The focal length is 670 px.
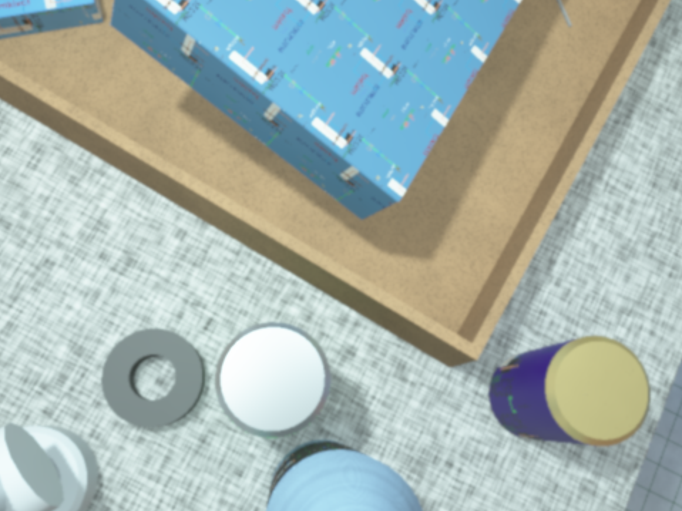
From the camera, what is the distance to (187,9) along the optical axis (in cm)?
37.4

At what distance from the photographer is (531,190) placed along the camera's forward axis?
0.547m

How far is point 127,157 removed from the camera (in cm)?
46.6

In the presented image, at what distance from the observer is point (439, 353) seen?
1.587 ft

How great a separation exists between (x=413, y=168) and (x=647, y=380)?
19.1 centimetres

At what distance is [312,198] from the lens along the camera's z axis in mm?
529

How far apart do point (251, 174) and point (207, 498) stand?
9.64 inches

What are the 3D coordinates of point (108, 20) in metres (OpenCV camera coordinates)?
(-0.185, -0.187, 0.549)

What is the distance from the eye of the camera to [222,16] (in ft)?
1.251

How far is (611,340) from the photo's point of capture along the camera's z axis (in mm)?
402

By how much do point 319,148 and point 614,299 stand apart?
28.6 centimetres

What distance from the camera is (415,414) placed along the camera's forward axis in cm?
50.0

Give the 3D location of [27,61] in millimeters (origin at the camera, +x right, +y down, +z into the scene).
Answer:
(-243, -150, 535)

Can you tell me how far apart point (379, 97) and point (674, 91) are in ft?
1.049

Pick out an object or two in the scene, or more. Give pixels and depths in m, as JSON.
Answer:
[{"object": "can", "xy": [272, 380], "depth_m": 0.378}]
